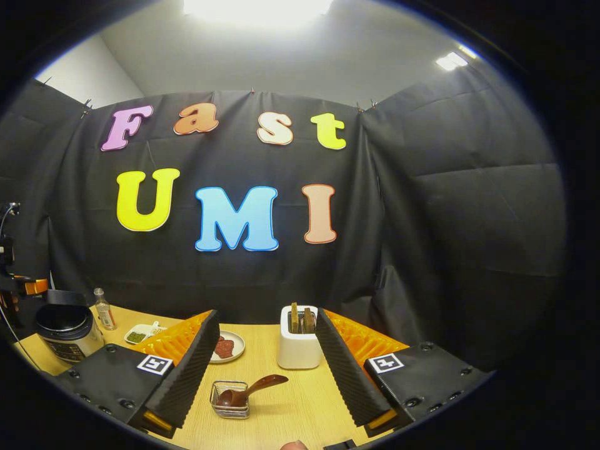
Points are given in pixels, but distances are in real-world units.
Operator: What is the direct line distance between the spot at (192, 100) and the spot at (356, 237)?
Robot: Roughly 120.7 cm.
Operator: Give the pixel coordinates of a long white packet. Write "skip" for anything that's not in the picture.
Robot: skip
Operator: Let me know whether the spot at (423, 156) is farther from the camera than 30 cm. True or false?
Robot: True.
